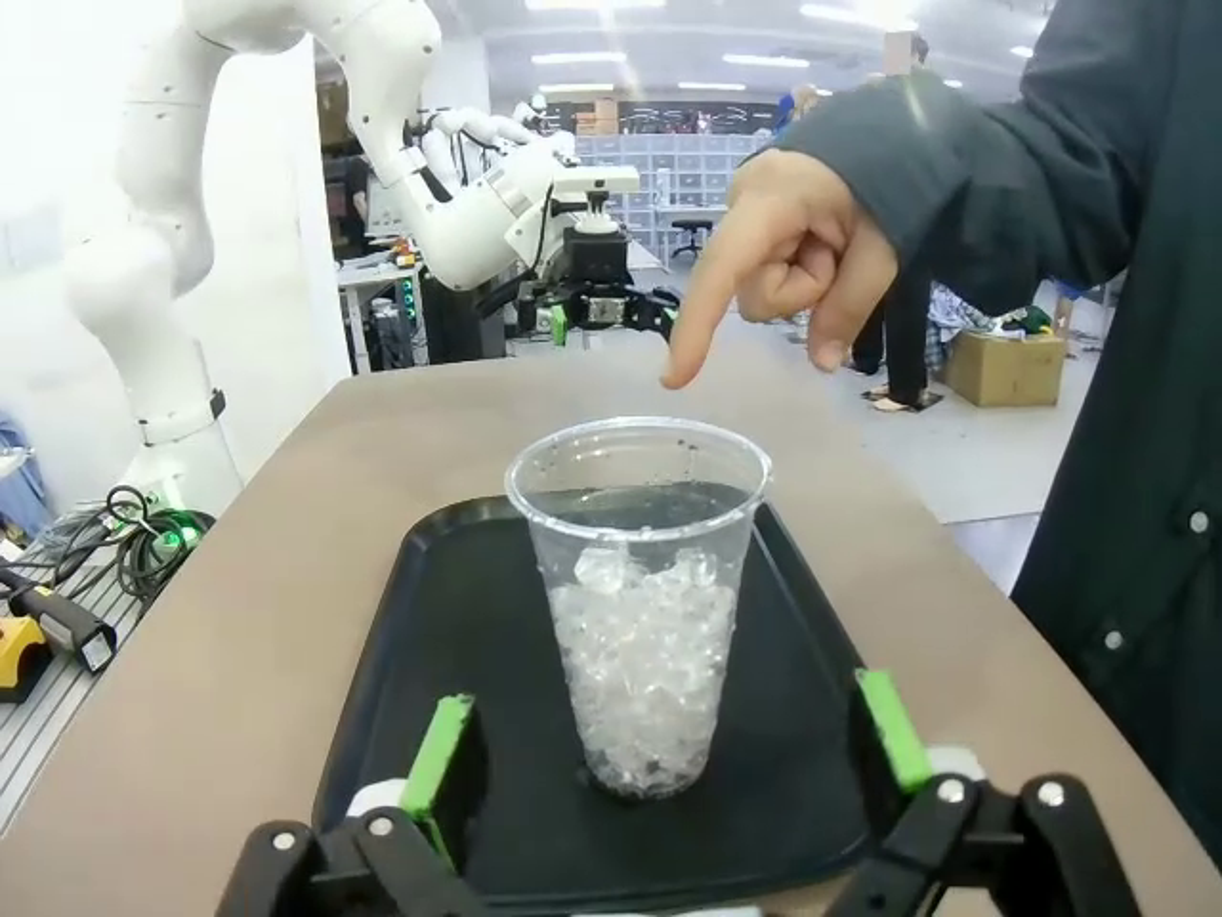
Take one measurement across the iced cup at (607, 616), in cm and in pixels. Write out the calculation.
Real size ≈ 13.5 cm
Opposite edges: (581, 739), (650, 418)
Size in pixels = √((650 - 581)² + (739 - 418)²) = 328 px
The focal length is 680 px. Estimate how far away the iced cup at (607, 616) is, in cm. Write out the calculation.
Distance from the camera = focal length × real size / size in pixels = 680 × 13.5 / 328 = 28.0 cm
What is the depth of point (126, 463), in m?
1.774
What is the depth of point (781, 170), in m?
0.249
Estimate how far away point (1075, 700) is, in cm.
29.7
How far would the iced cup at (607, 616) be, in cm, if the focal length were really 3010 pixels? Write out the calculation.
Distance from the camera = focal length × real size / size in pixels = 3010 × 13.5 / 328 = 123.9 cm
